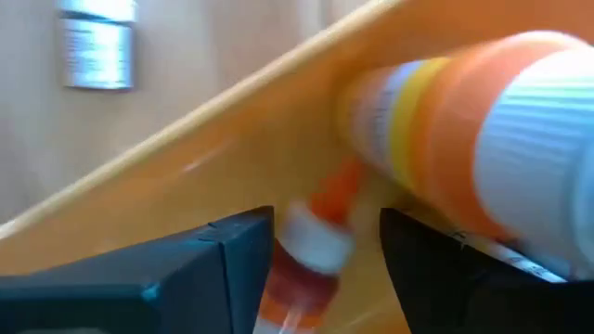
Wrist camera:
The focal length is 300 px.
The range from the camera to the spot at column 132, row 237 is 118 millimetres.
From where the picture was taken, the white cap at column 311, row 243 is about 105 millimetres away.
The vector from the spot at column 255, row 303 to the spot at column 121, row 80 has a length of 80 millimetres.
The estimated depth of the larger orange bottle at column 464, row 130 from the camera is 53 millimetres.
